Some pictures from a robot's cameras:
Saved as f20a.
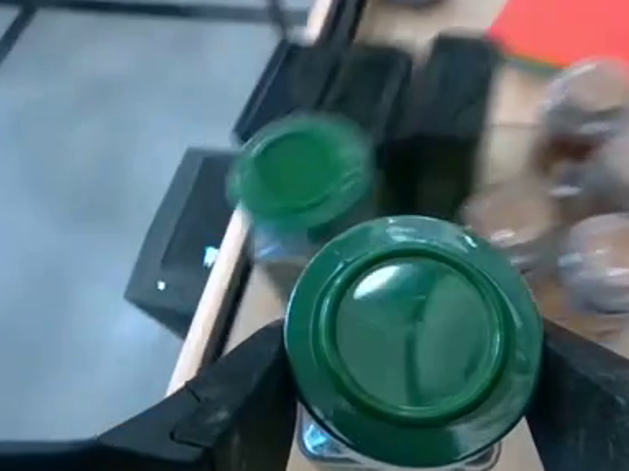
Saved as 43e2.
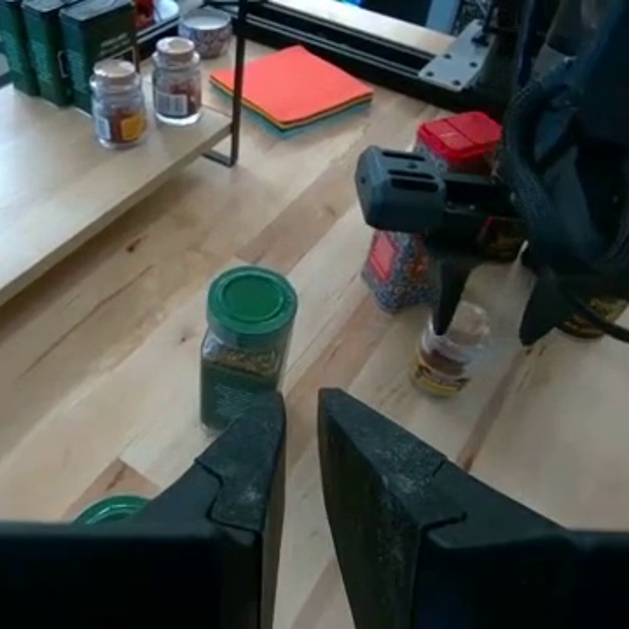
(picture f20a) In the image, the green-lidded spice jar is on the right.
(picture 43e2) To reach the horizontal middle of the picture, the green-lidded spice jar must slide right.
